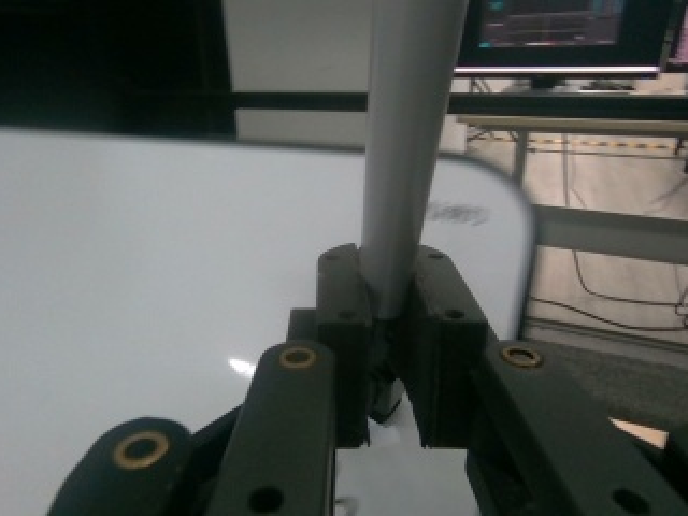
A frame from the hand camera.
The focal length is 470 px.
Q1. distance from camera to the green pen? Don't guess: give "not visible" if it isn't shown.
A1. not visible

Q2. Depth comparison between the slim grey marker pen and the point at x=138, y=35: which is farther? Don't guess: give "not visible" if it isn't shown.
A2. The point at x=138, y=35 is the farther one.

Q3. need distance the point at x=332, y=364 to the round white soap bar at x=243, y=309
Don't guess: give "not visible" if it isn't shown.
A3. not visible

